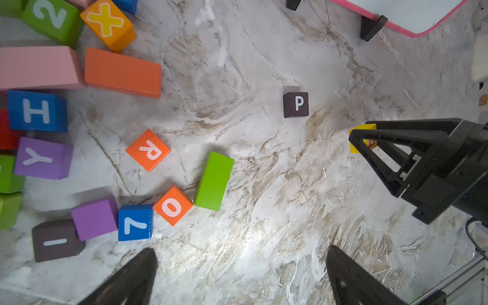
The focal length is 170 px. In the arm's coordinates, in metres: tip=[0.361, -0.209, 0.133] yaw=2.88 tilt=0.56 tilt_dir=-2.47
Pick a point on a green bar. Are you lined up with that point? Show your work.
Green bar: at (213, 181)
Spot straight below the gripper: (208, 202)
Gap right in the image ≈ 0.005 m
Gap up in the image ≈ 0.022 m
Image right, in the arm's axes = (cos(yaw), sin(yaw)) = (cos(2.88), sin(2.88)) = (-0.966, 0.259)
Image up, in the arm's axes = (-sin(yaw), cos(yaw)) = (-0.259, -0.966)
Move = gap right · image right + gap up · image up = 0.005 · (-0.966, 0.259) + 0.022 · (-0.259, -0.966) = (-0.011, -0.020) m
Target = tip + move = (0.361, -0.209) + (-0.011, -0.020) = (0.350, -0.229) m
Length of the move = √((-0.011)² + (-0.020)²) = 0.023 m
Lined up (within 0.02 m)? 0.023 ≥ 0.02, so no
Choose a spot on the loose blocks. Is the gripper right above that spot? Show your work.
Loose blocks: at (39, 158)
Spot straight below the gripper: (208, 202)
Gap right in the image ≈ -0.140 m
Gap up in the image ≈ 0.048 m
Image right, in the arm's axes = (cos(yaw), sin(yaw)) = (cos(2.88), sin(2.88)) = (-0.966, 0.259)
Image up, in the arm's axes = (-sin(yaw), cos(yaw)) = (-0.259, -0.966)
Move = gap right · image right + gap up · image up = -0.140 · (-0.966, 0.259) + 0.048 · (-0.259, -0.966) = (0.123, -0.083) m
Target = tip + move = (0.361, -0.209) + (0.123, -0.083) = (0.484, -0.292) m
Length of the move = √(0.123² + (-0.083)²) = 0.148 m
Lined up (within 0.02 m)? 0.148 ≥ 0.02, so no
